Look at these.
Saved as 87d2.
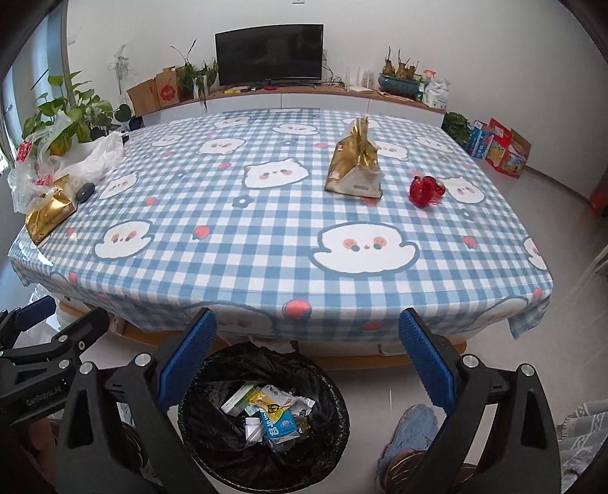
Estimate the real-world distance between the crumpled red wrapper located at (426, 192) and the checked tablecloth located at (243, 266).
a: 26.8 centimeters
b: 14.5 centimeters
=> a
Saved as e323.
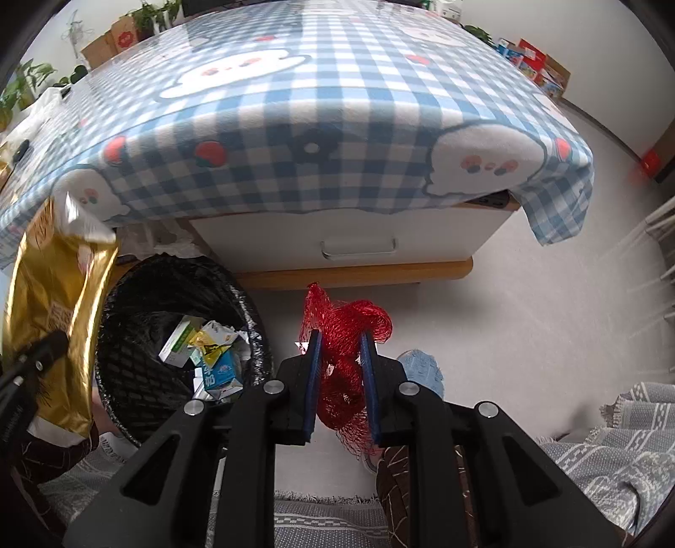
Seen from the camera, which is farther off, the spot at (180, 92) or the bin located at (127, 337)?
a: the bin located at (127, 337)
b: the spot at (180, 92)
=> a
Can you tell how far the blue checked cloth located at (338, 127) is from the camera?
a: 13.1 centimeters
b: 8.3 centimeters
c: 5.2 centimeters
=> a
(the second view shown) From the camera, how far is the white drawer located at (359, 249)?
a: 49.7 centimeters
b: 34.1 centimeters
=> b
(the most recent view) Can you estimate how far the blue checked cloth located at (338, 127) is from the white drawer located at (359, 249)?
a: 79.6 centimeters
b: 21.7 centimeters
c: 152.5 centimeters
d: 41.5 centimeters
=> b
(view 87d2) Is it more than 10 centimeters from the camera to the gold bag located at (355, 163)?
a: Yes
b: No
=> a
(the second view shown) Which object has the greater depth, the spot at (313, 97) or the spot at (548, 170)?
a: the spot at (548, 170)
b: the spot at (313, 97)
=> a
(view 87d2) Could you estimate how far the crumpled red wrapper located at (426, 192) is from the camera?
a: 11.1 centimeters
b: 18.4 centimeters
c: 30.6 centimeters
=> c
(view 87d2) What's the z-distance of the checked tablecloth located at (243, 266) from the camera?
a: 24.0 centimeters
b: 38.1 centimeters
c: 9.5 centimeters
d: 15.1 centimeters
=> a
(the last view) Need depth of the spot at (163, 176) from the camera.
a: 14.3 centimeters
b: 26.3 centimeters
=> a
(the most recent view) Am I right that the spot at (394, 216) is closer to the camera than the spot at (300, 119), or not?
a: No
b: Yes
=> a
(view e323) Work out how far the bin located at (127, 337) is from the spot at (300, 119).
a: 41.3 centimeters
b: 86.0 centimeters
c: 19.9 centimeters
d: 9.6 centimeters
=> a
